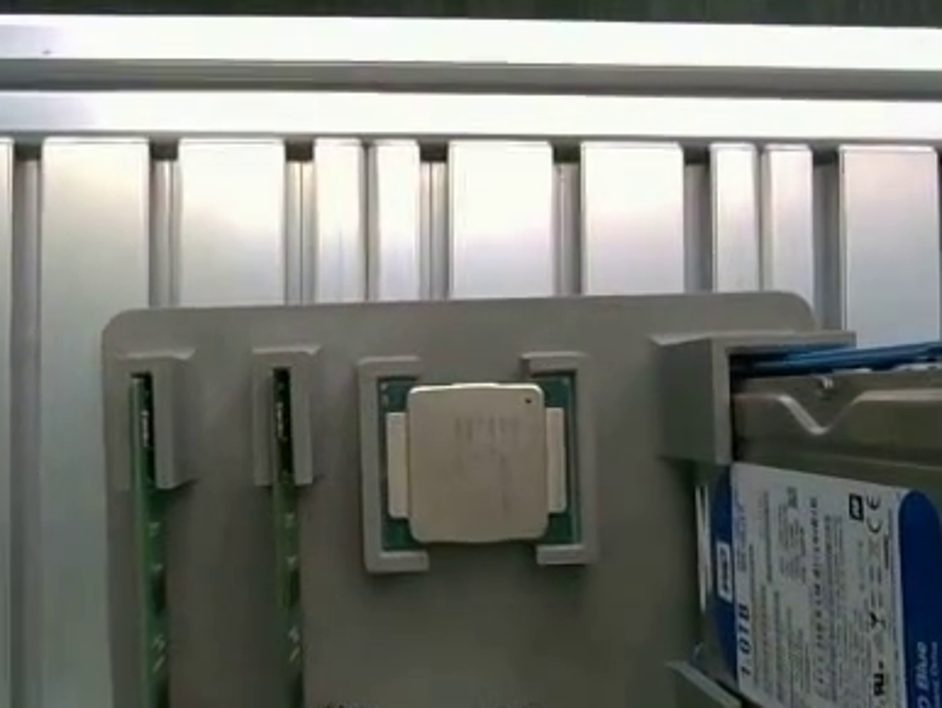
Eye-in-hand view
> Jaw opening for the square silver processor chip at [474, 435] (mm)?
approx. 37 mm
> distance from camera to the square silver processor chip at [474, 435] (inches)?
approx. 10.3 in
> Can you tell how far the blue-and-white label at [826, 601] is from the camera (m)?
approx. 0.201 m
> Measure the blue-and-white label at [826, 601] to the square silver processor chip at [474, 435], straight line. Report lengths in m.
approx. 0.097 m
